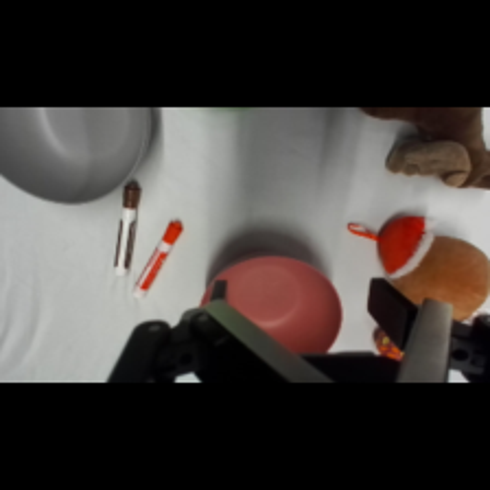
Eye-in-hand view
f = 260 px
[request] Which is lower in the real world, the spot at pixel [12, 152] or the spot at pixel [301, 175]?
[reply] The spot at pixel [301, 175]
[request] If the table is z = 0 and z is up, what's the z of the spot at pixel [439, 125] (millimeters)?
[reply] 43 mm
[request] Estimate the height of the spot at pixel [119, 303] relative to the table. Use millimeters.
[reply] 0 mm
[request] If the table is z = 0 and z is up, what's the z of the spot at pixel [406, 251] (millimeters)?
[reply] 41 mm
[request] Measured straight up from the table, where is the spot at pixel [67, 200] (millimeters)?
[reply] 58 mm
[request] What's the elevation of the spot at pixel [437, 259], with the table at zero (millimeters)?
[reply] 59 mm
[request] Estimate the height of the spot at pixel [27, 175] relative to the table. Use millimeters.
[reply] 44 mm
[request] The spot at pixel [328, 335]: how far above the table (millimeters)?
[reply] 48 mm
